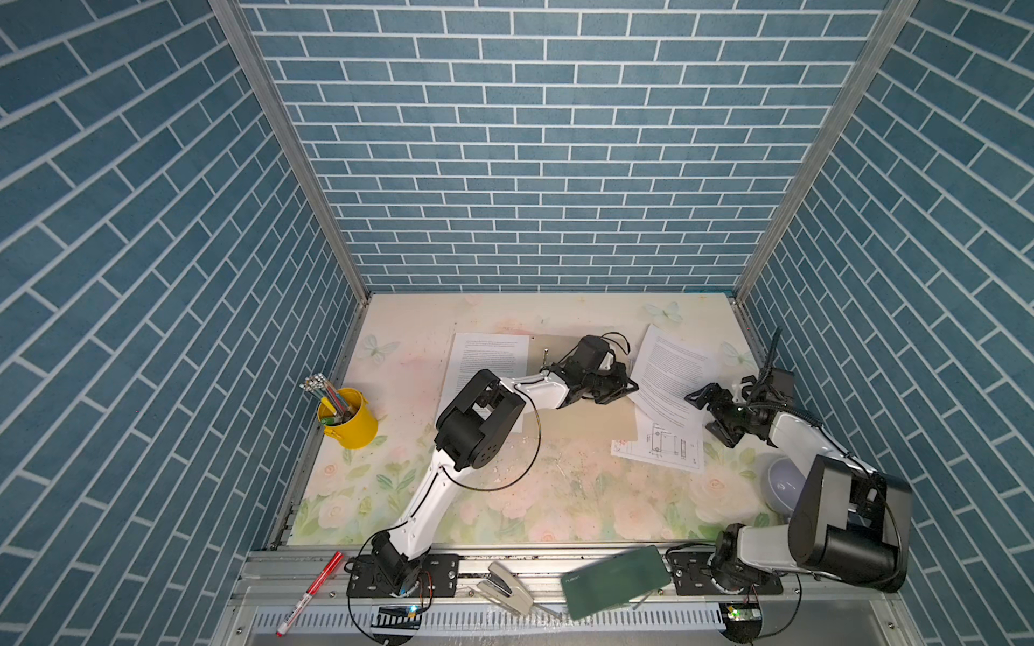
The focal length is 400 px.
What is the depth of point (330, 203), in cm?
103.5
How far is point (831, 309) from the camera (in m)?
0.89
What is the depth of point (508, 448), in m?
0.92
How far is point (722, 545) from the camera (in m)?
0.68
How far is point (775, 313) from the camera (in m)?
1.12
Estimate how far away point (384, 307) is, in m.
1.22
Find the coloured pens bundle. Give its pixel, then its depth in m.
(319, 384), 0.828 m
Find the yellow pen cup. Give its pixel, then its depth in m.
(346, 415), 0.826 m
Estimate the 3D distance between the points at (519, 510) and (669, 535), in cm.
30.9
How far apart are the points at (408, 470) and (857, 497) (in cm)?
79.8
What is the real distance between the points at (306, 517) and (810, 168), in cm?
137.3
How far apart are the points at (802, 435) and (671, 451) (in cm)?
38.4
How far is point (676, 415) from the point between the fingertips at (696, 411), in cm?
6.6
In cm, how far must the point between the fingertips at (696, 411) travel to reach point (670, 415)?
7.4
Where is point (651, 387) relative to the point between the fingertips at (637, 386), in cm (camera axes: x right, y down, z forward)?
5.3, 1.3, 6.0
